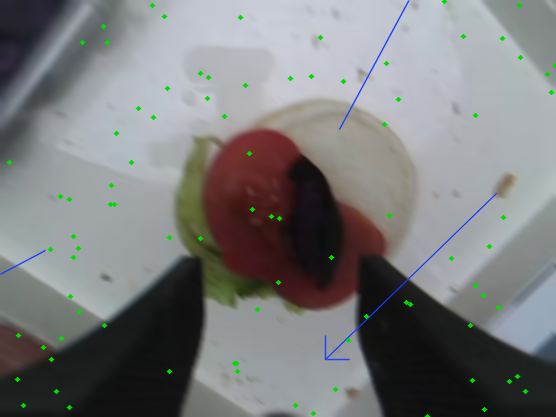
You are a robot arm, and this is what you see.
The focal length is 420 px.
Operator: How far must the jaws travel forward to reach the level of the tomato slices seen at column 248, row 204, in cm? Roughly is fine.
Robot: 6
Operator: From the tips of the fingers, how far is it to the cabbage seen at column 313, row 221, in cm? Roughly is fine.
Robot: 5
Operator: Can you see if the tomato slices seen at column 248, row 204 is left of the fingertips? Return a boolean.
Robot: True
